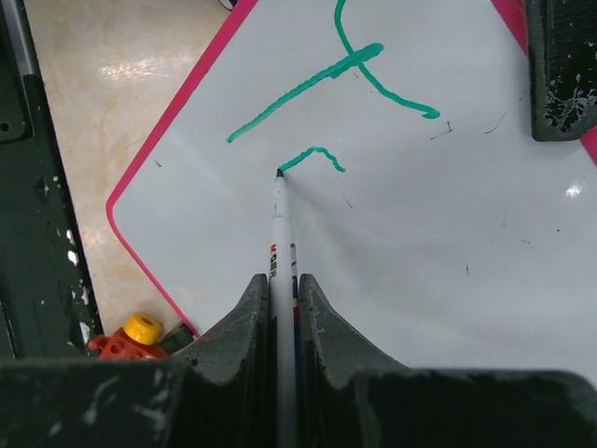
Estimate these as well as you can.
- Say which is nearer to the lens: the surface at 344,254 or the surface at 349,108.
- the surface at 349,108
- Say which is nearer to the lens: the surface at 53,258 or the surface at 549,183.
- the surface at 549,183
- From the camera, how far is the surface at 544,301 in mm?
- 146 mm
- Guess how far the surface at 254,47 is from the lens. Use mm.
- 160 mm
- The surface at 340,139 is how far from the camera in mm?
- 159 mm
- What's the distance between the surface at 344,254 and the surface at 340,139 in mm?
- 56 mm
